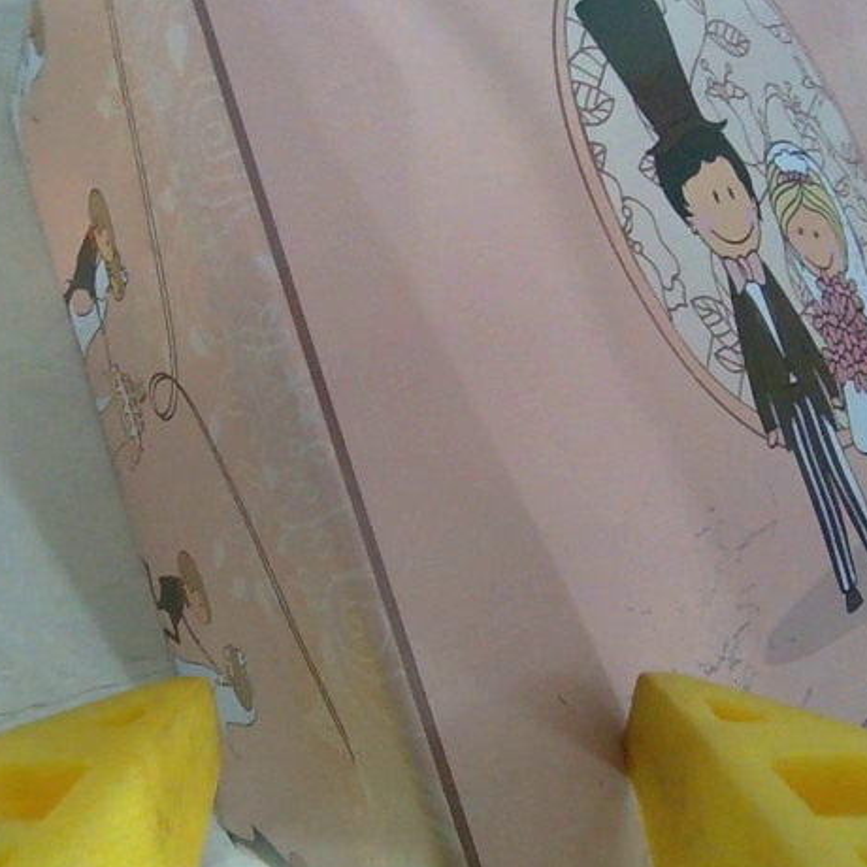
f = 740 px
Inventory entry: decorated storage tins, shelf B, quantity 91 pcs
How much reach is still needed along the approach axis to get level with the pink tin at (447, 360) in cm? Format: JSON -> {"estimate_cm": 1.5}
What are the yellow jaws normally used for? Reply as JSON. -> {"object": "yellow jaws", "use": "gripping and holding objects"}
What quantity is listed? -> 91 pcs
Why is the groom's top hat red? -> It isn't red; it's black.
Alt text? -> A pink container decorated with cartoon figures sits between two yellow gripper jaws.
